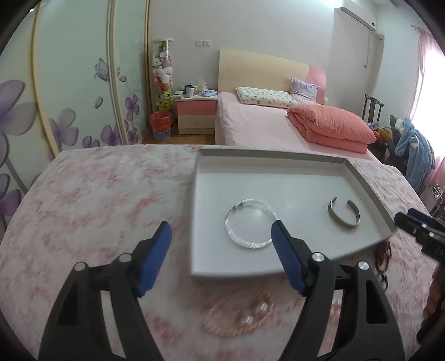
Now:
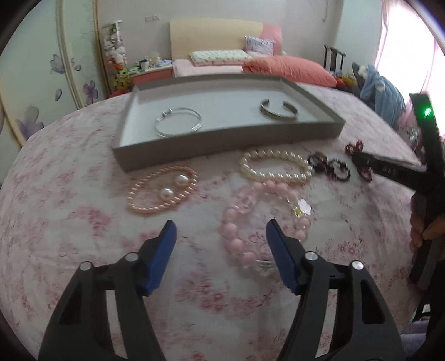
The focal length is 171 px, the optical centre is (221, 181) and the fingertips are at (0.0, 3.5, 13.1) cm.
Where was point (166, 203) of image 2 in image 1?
[242, 328]
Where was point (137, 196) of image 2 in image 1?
[212, 317]
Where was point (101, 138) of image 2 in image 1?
[156, 217]
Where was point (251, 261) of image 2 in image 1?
out of view
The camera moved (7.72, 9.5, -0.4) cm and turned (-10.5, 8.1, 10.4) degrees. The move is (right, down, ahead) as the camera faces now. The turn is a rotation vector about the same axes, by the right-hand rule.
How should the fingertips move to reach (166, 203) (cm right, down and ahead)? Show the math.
Same point in image 1: (242, 328)
Lens distortion: too large to triangulate
Estimated depth ≈ 14.9 cm
Right of the camera ≈ -5.1 cm
Down from the camera ≈ 2.1 cm
From the fingertips = (right, down, depth) - fingertips = (-5.1, 2.1, 14.9) - (0.0, 3.5, 13.1) = (-5.1, -1.4, 1.8) cm
Between the fingers? no
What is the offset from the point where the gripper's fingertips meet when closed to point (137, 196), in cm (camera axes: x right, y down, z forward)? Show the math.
Same point in image 1: (212, 317)
Lens distortion: too large to triangulate
Estimated depth ≈ 15.5 cm
Right of the camera ≈ -8.4 cm
Down from the camera ≈ 1.6 cm
From the fingertips = (right, down, depth) - fingertips = (-8.4, 1.6, 15.5) - (0.0, 3.5, 13.1) = (-8.4, -1.9, 2.4) cm
Between the fingers? no
